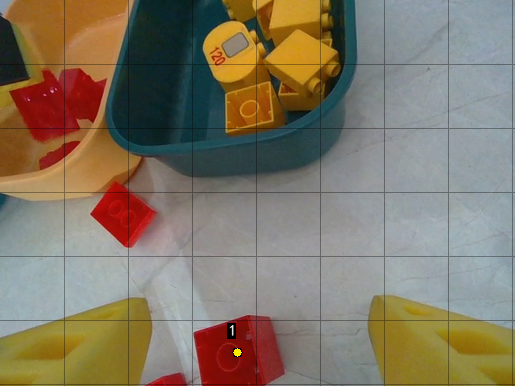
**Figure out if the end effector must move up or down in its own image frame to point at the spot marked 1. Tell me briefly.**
Down in the wrist-cam view.

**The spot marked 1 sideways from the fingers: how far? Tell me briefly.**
Looks like 10mm to the left.

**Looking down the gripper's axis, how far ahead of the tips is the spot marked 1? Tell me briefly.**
Estimated 39mm.

